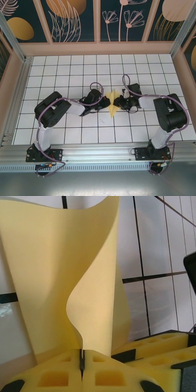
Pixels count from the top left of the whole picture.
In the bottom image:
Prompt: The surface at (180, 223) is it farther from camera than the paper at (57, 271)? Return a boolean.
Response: True

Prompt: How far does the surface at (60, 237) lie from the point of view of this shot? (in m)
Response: About 0.10 meters

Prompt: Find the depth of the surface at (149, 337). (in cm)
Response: About 15 centimeters

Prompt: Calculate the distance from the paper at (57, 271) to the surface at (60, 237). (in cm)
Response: About 2 centimeters

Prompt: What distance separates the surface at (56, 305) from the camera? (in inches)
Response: About 4 inches

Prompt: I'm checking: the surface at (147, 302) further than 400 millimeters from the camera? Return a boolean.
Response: False

